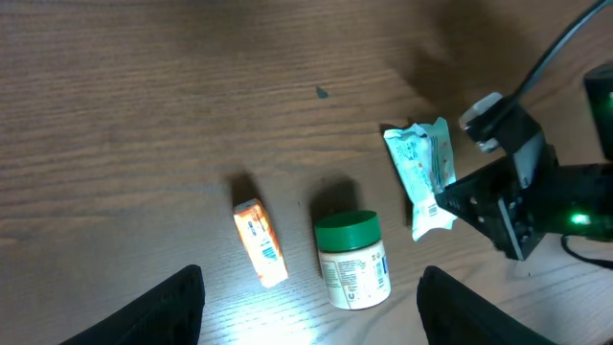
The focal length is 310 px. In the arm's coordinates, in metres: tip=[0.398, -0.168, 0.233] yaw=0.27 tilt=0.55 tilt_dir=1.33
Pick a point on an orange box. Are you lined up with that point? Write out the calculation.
Orange box: at (254, 225)
Where the gripper would land: (246, 213)
Error right in the image ≈ 0.008 m
Error up in the image ≈ -0.010 m
Image right, in the arm's axes = (cos(yaw), sin(yaw)) = (cos(0.27), sin(0.27)) = (0.964, 0.267)
Image up, in the arm's axes = (-sin(yaw), cos(yaw)) = (-0.267, 0.964)
Move = error right × image right + error up × image up = 0.008 × (0.964, 0.267) + (-0.010) × (-0.267, 0.964) = (0.010, -0.008) m
New position = tip + move = (0.398, -0.168) + (0.010, -0.008) = (0.408, -0.176) m
Length of the move = √(0.010² + (-0.008)²) = 0.013 m
Lined up (within 0.02 m)? 0.013 < 0.02, so yes
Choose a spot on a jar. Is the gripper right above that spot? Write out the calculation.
Jar: at (348, 231)
Where the gripper would land: (246, 213)
Error right in the image ≈ 0.093 m
Error up in the image ≈ -0.017 m
Image right, in the arm's axes = (cos(yaw), sin(yaw)) = (cos(0.27), sin(0.27)) = (0.964, 0.267)
Image up, in the arm's axes = (-sin(yaw), cos(yaw)) = (-0.267, 0.964)
Move = error right × image right + error up × image up = 0.093 × (0.964, 0.267) + (-0.017) × (-0.267, 0.964) = (0.094, 0.008) m
New position = tip + move = (0.398, -0.168) + (0.094, 0.008) = (0.492, -0.160) m
Length of the move = √(0.094² + 0.008²) = 0.094 m
Lined up (within 0.02 m)? 0.094 ≥ 0.02, so no
